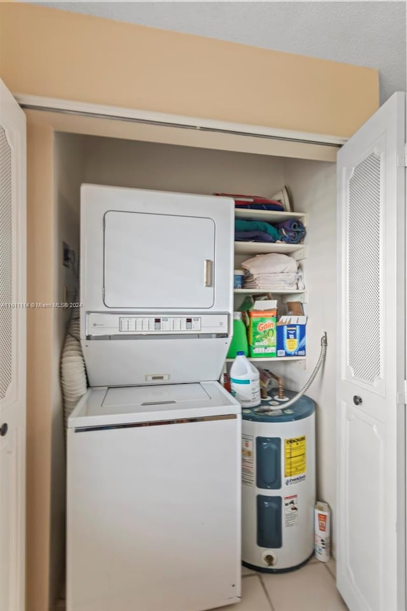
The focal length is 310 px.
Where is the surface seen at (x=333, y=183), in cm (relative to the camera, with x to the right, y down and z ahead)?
(79, -74, 189)

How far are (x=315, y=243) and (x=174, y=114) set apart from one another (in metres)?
1.21

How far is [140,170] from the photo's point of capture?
232cm

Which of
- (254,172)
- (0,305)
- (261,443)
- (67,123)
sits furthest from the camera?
(254,172)

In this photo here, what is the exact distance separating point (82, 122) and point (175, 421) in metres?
1.43

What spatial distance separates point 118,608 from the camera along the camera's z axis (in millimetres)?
1392

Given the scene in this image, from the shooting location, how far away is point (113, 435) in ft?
4.56

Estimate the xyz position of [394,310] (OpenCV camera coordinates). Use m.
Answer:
(0.73, 0.02, 1.19)

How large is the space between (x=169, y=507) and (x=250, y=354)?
1.03 meters

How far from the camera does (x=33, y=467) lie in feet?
4.71

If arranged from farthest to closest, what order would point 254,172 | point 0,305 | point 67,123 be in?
1. point 254,172
2. point 67,123
3. point 0,305

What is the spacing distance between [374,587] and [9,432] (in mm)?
1639

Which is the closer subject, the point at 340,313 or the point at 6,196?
the point at 6,196

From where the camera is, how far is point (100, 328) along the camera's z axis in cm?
159

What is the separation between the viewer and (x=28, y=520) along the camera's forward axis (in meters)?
1.43

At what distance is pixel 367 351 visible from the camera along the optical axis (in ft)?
4.48

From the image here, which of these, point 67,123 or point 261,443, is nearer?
point 67,123

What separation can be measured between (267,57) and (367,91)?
56cm

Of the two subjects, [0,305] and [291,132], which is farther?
[291,132]

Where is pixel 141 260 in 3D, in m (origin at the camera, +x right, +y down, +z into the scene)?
(-0.33, -0.24, 1.65)

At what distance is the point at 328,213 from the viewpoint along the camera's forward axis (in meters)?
1.94

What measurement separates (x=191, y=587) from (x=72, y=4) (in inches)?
103

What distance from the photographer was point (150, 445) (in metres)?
1.43
